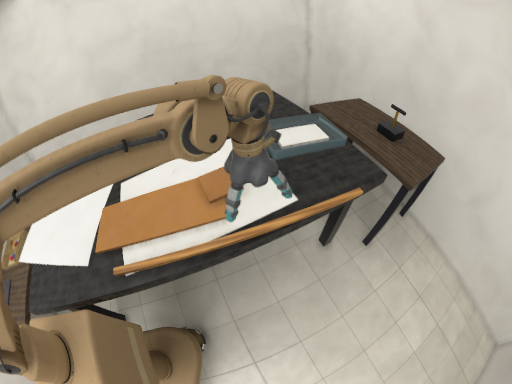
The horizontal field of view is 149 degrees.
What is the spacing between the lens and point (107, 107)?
0.105 meters

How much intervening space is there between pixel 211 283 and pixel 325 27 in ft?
8.162

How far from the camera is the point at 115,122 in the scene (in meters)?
1.497

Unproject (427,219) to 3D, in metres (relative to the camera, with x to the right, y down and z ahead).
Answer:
(1.478, 0.237, 1.224)

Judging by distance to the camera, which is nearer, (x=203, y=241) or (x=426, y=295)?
(x=203, y=241)

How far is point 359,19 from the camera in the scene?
1.035 m

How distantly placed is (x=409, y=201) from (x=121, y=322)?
76.18 inches

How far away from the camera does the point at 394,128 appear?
39.55 inches

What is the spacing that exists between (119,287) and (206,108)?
0.616 meters

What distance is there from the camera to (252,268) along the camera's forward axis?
4.081 feet

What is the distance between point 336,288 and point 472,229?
3.874ft

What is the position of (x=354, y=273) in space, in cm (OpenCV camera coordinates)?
(67.8, 56.1, 115.3)

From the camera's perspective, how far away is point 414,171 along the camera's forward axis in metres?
0.824

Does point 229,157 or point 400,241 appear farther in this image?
point 400,241

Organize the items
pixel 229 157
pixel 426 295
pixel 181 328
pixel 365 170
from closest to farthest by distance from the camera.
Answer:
pixel 229 157, pixel 365 170, pixel 181 328, pixel 426 295

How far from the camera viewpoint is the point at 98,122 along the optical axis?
139.5 centimetres

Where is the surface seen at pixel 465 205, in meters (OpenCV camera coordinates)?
(1.528, 0.098, 0.838)

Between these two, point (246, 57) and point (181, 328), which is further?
point (246, 57)

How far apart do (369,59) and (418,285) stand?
185.4 cm

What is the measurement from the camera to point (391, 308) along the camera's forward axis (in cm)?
93.8

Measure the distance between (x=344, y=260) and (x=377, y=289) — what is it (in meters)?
0.332

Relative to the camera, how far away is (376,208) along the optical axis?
58.74 inches

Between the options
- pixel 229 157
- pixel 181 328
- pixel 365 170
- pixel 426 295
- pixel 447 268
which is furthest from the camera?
pixel 447 268
